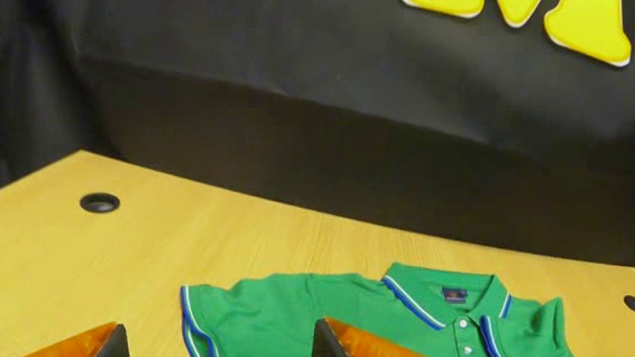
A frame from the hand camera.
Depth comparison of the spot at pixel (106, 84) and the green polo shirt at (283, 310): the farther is the spot at pixel (106, 84).
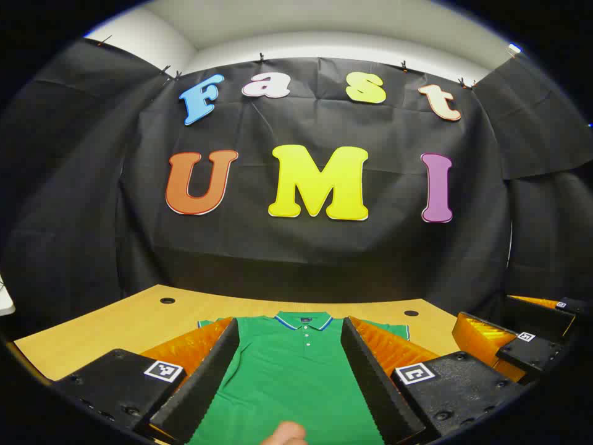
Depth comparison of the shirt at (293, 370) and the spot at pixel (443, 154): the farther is the spot at pixel (443, 154).
